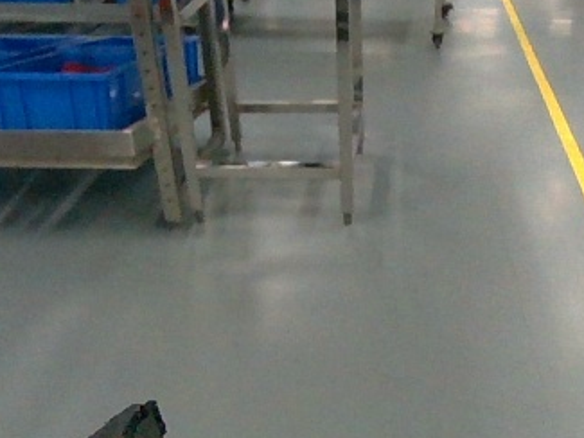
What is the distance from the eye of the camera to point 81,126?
2.070 m

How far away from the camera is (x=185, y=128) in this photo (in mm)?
2194

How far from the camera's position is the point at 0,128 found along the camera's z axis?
6.935ft

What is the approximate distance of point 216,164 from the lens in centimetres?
225.8

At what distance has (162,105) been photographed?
2.130 m

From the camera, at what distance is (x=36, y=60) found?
7.640ft

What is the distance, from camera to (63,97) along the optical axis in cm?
204.3

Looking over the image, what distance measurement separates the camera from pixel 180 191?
232.9 cm

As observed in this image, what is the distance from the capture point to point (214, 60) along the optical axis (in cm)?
267.3
